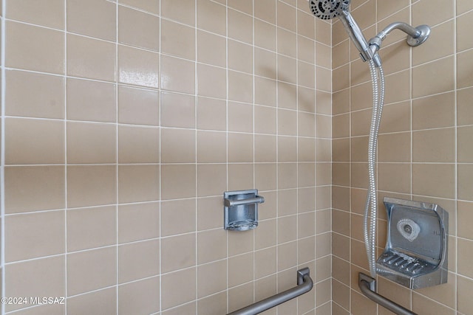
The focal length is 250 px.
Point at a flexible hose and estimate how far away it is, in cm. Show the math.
Location: (372, 167)
Opposite edges: (372, 276), (373, 62)
Apparent size = sqrt((373 - 372)^2 + (276 - 62)^2) = 214 px
Real size: about 55.9 cm
Depth = focal length * real size / apparent size = 250 * 55.9 / 214 = 65.3 cm
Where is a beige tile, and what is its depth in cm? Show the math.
Location: (34, 188)
Opposite edges: (5, 191), (65, 184)
Apparent size = sqrt((65 - 5)^2 + (191 - 184)^2) = 60 px
Real size: about 12.3 cm
Depth = focal length * real size / apparent size = 250 * 12.3 / 60 = 51.2 cm
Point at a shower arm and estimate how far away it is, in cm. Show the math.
Location: (404, 27)
Opposite edges: (369, 40), (429, 30)
Apparent size = sqrt((429 - 369)^2 + (40 - 30)^2) = 61 px
Real size: about 15.9 cm
Depth = focal length * real size / apparent size = 250 * 15.9 / 61 = 65.2 cm
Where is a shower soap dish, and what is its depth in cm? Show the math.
Location: (414, 243)
Opposite edges: (414, 201), (416, 288)
Apparent size = sqrt((416 - 414)^2 + (288 - 201)^2) = 87 px
Real size: about 22.8 cm
Depth = focal length * real size / apparent size = 250 * 22.8 / 87 = 65.5 cm
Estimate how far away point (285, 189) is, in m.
0.796
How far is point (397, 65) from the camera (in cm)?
70.6
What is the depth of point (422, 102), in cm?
65.5
